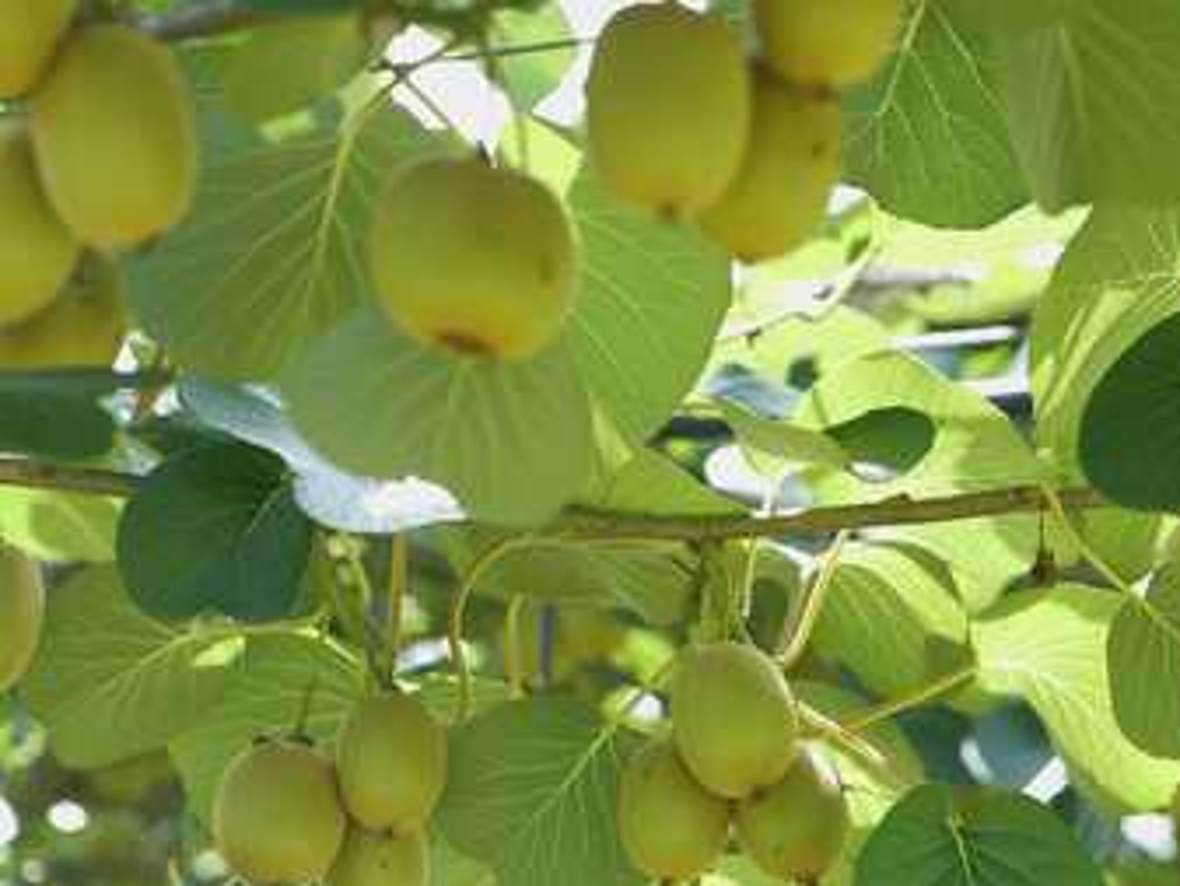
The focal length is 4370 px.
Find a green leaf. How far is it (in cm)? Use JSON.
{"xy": [446, 418], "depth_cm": 138.5}
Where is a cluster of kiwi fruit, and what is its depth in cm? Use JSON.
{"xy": [730, 775], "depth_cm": 161.9}
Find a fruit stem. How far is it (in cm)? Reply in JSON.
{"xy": [814, 604], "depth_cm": 181.5}
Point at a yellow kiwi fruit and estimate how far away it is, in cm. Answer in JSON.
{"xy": [113, 138], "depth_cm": 123.9}
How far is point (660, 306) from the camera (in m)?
1.50
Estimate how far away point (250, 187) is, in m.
1.49
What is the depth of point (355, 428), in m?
1.38
